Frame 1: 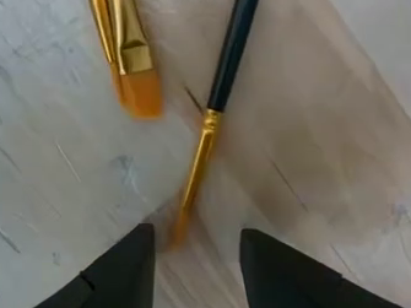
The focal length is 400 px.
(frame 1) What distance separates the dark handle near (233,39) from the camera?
9.1 centimetres
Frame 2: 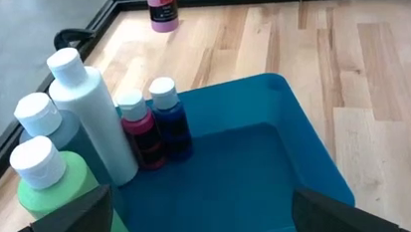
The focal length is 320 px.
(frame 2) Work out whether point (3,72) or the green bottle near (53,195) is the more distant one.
point (3,72)
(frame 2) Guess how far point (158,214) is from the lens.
33.1 centimetres
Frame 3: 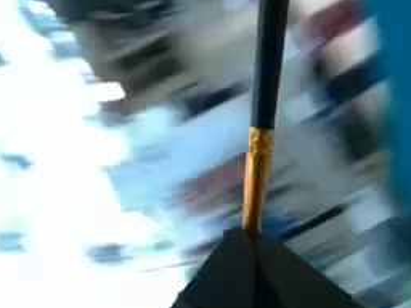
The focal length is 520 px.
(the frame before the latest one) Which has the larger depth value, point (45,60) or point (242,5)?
point (45,60)
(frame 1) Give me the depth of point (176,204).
10.1 centimetres
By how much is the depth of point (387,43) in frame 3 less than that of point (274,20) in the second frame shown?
18.4 centimetres
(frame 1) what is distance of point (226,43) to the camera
9.2 centimetres
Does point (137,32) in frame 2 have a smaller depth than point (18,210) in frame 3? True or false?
true
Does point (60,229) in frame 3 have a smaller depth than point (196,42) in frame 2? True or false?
false
